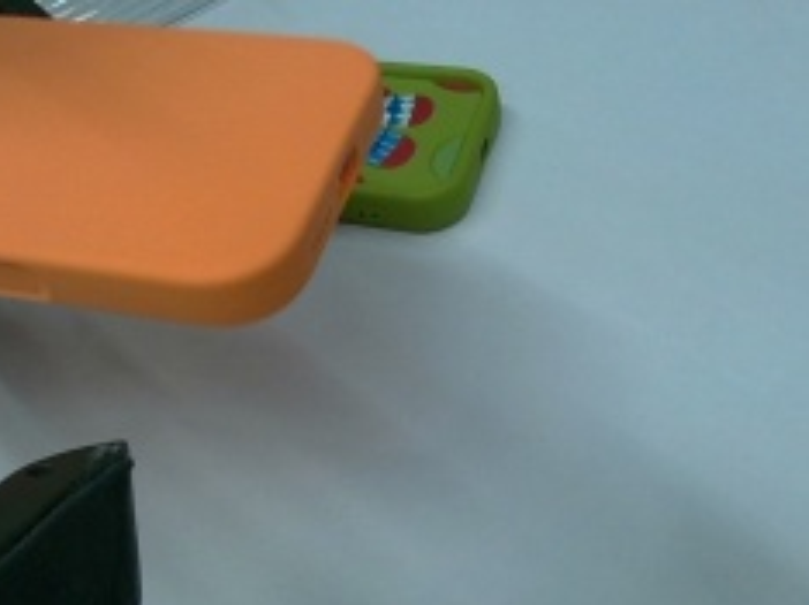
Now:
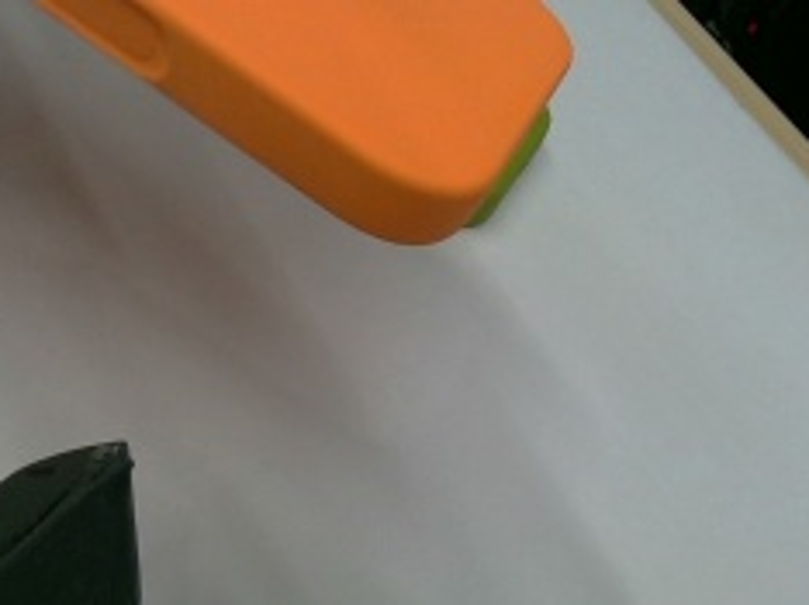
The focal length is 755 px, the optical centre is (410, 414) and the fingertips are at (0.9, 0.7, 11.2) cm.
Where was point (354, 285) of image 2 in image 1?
[359, 325]
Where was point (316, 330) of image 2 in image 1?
[337, 378]
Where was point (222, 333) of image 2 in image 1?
[262, 415]
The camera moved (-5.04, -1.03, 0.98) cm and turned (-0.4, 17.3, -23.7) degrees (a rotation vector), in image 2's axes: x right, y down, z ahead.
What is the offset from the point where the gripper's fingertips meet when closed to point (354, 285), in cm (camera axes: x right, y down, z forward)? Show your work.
Same point in image 1: (359, 325)
Lens distortion: small
Corrected for the turn = (359, 325) rotated by (0.4, -17.3, 23.7) degrees = (170, 252)
Disparity in x = 170 − 354 = -184 px
Pixels from centre = 170 − 410 = -240 px
Depth = (focal length × move right − pixels from centre × move ahead) / disparity = (755 × (-5.04) − (-240) × 0.98) / (-184) = (-3805.2 − (-235.2)) / (-184) = -3570 / (-184) = 19.4 cm
Right of the camera = (x − centre x) × depth / focal length = (354 − 410) × 19.4 / 755 = -1.4 cm
Down from the camera = (y − centre y) × depth / focal length = (285 − 414) × 19.4 / 755 = -3.3 cm
Offset = (right, down, depth) − fingertips = (-1.4, -3.3, 19.4) − (0.9, 0.7, 11.2) = (-2.3, -4.0, 8.2) cm
Between the fingers? no
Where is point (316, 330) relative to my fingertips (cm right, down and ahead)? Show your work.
Same point in image 1: (337, 378)
Lens distortion: small
Corrected for the turn = (337, 378) rotated by (0.4, -17.3, 23.7) degrees = (124, 293)
Disparity in x = 124 − 316 = -192 px
Pixels from centre = 124 − 410 = -286 px
Depth = (focal length × move right − pixels from centre × move ahead) / disparity = (755 × (-5.04) − (-286) × 0.98) / (-192) = (-3805.2 − (-280.28)) / (-192) = -3524.92 / (-192) = 18.4 cm
Right of the camera = (x − centre x) × depth / focal length = (316 − 410) × 18.4 / 755 = -2.3 cm
Down from the camera = (y − centre y) × depth / focal length = (330 − 414) × 18.4 / 755 = -2.0 cm
Offset = (right, down, depth) − fingertips = (-2.3, -2.0, 18.4) − (0.9, 0.7, 11.2) = (-3.2, -2.7, 7.2) cm
Between the fingers? no
